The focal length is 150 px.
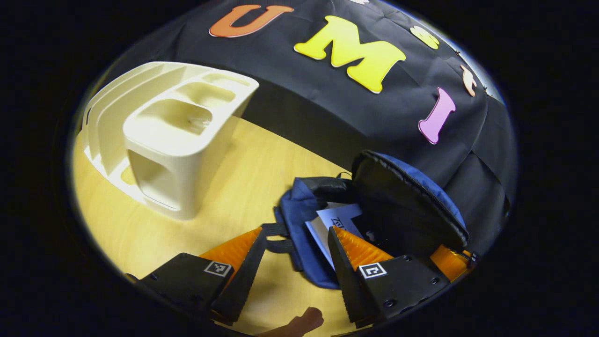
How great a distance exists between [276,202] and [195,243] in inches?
7.02

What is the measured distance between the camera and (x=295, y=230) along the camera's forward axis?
215 mm

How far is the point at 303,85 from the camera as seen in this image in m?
0.406

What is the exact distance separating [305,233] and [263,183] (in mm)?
147

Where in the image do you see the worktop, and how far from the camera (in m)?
(243,182), 0.276 m

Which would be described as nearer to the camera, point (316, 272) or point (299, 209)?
point (316, 272)

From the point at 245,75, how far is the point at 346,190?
50.0cm

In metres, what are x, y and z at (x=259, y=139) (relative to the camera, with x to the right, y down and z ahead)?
(-0.121, -0.109, 0.436)

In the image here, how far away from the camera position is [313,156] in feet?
1.805

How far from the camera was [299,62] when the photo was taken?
1.176ft

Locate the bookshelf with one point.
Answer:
(173,135)

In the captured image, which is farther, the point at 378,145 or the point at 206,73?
the point at 378,145

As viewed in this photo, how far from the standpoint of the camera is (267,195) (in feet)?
0.936

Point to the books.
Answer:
[335, 220]

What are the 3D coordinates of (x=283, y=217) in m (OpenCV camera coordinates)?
(-0.025, 0.090, 0.236)

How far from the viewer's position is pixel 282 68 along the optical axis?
0.371 meters

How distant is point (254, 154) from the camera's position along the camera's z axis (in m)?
0.367

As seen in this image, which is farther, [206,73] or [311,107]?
[311,107]

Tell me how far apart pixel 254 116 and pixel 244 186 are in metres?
0.329

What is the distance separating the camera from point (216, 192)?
224 mm
